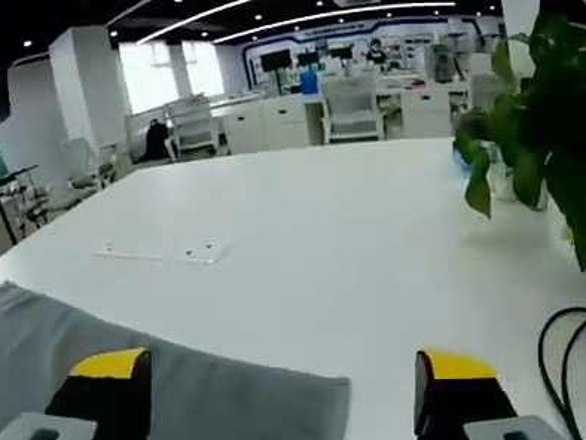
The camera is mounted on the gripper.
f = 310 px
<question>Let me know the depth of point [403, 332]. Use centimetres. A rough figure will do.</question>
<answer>27 cm or so.</answer>
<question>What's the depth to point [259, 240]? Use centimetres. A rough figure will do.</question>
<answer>47 cm or so.</answer>
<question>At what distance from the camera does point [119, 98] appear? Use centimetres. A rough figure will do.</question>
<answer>405 cm, roughly.</answer>
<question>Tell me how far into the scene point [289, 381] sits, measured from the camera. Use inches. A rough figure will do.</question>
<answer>It's 9 in away.</answer>
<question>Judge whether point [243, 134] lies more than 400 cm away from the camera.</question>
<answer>no</answer>
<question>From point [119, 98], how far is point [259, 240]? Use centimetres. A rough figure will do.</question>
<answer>My estimate is 480 cm.</answer>
